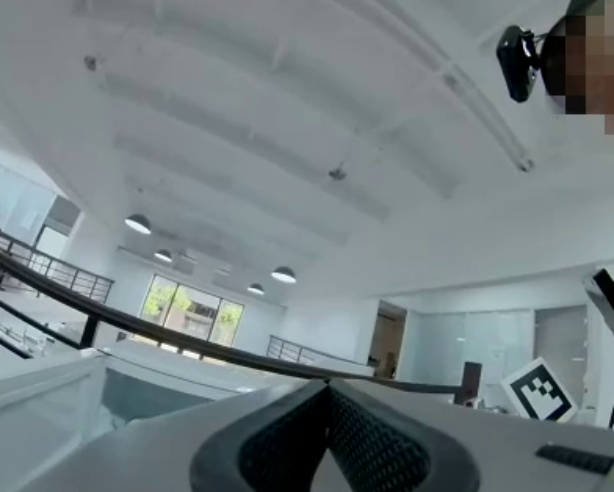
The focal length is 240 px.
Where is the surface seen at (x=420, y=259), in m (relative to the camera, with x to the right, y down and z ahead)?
(1.743, 0.195, 3.390)

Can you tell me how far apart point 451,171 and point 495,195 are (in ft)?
2.314

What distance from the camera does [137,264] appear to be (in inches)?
264.96

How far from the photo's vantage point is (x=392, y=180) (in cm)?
372.3

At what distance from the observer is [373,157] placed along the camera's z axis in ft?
11.157

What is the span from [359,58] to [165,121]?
3.426 meters

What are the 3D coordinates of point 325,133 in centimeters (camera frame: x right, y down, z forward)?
(24.5, -164.4, 330.2)

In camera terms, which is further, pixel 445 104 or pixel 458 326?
pixel 458 326

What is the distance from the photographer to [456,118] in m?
2.237

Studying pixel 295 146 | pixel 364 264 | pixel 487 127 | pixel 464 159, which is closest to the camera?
pixel 487 127

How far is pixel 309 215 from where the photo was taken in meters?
5.335

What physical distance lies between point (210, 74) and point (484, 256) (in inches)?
168.11

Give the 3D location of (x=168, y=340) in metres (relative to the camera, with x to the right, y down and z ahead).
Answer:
(-0.805, 0.532, 1.212)

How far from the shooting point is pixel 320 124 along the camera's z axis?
3166 mm

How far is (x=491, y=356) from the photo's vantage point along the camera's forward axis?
3.305m

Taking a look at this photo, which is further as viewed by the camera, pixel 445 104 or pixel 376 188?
pixel 376 188

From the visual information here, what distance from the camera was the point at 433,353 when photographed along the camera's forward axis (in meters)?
4.414

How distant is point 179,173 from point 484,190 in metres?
5.460

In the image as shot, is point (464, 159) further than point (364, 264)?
No

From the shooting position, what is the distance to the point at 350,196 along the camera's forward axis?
4280 millimetres

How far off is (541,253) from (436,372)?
3.524 meters

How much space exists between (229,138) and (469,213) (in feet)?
12.559

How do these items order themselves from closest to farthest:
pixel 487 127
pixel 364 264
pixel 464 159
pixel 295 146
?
pixel 487 127 → pixel 464 159 → pixel 295 146 → pixel 364 264
